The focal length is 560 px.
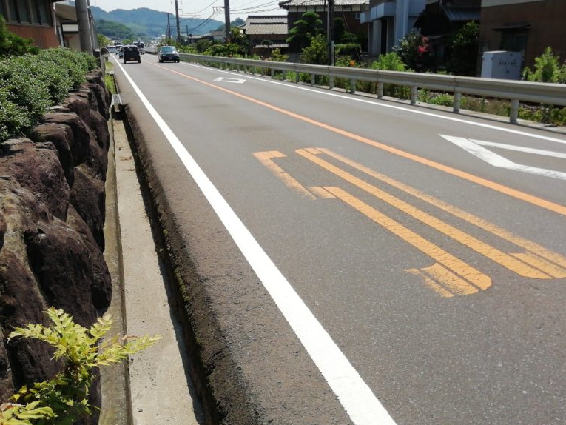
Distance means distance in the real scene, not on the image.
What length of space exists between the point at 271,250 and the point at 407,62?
3163 cm

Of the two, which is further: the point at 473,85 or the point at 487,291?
the point at 473,85

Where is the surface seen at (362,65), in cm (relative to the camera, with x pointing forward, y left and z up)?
(3015, -428, 791)

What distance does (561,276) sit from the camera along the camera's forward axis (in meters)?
3.84

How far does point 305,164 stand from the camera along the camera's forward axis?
25.1 feet

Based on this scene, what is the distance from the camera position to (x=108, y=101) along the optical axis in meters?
15.1

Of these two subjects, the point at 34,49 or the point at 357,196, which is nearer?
the point at 357,196

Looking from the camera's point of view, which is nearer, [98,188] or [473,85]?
[98,188]

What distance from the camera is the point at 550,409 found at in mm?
2531

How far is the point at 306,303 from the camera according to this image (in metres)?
3.67

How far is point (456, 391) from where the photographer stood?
2696 millimetres

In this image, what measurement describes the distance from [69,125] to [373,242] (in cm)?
329

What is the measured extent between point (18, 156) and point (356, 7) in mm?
64343

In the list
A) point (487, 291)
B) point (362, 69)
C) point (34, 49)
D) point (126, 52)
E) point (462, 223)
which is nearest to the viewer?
point (487, 291)

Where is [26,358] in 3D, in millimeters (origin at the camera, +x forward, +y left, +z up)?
(2456, 1116, -637)

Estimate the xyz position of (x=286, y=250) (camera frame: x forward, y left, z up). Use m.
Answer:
(4.61, -0.03, -0.32)

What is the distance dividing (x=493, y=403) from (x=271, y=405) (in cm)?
106

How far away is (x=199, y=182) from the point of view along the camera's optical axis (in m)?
6.91

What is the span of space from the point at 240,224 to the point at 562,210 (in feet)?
10.1

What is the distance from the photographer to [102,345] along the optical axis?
2627mm

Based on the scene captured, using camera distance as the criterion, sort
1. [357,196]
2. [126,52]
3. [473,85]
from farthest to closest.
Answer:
[126,52] > [473,85] > [357,196]

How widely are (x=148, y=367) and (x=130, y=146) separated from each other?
28.1ft

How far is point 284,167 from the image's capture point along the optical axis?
24.7 feet
